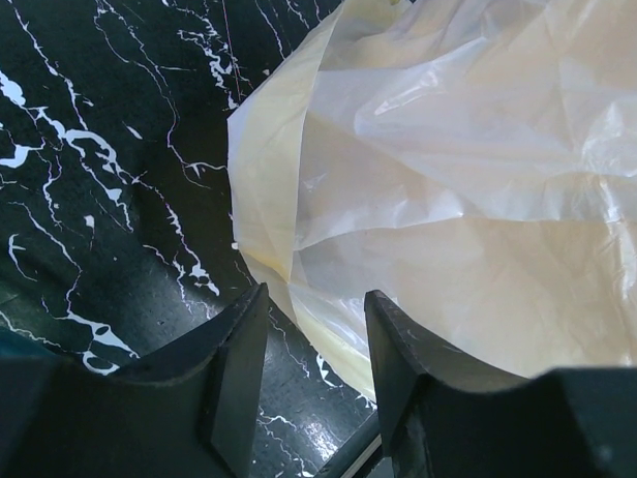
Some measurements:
Is pixel column 280, row 13 less than 17 cm out from the lens? Answer in JSON. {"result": false}
Tell me the distance from the camera to pixel column 179, row 214. I need it in cm. Answer in JSON. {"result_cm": 26.3}
Depth to pixel column 490, row 371, please. I need it in cm. Answer in JSON. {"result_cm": 7.3}
Estimate the camera's range to pixel column 173, row 450. I need it in cm. Answer in JSON. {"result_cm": 6.1}
What is the direct line distance between pixel column 367, row 308 and pixel column 173, row 450? I need it in cm. Answer in JSON. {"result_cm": 9.2}
